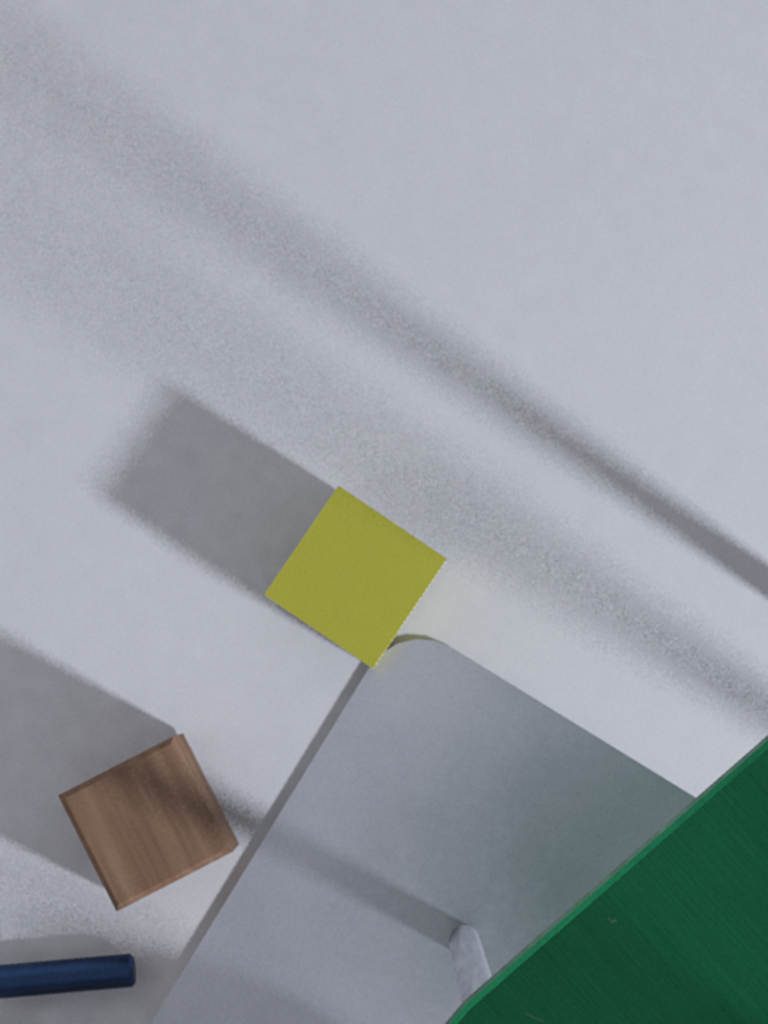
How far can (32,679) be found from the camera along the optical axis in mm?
678

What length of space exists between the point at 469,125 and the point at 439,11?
0.103ft

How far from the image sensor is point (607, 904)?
17.91 inches

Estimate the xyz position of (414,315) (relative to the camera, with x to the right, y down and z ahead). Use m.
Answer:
(0.008, -0.052, 0.683)

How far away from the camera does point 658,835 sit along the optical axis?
457mm

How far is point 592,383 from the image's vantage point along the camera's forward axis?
26.84 inches

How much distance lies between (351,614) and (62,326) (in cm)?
11.1

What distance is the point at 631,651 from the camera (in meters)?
0.678

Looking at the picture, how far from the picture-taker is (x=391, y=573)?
0.653 metres

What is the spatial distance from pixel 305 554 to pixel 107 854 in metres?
0.089

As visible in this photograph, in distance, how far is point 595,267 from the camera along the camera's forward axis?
0.684 meters

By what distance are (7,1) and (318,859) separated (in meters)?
0.240

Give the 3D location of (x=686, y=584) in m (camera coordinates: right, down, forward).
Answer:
(0.079, 0.019, 0.679)

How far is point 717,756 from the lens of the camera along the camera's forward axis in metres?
0.676

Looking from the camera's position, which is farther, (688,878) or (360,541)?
(360,541)

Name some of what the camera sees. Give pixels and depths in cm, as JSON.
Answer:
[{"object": "cube", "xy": [149, 821], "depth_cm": 64.3}]

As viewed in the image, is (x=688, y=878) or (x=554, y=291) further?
(x=554, y=291)
